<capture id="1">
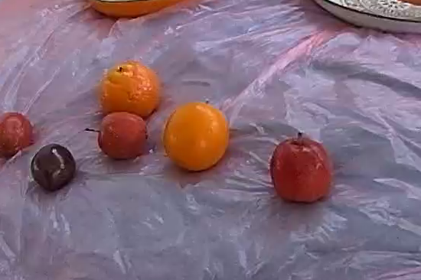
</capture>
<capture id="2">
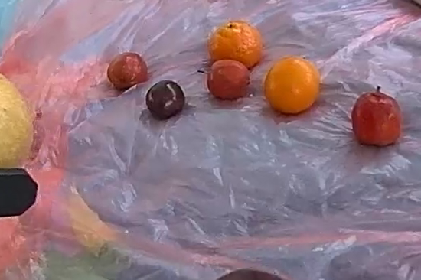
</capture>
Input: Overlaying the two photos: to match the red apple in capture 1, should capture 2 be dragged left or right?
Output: left
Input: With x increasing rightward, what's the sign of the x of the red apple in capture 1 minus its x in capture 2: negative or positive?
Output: negative
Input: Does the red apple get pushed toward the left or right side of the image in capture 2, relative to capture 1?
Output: right
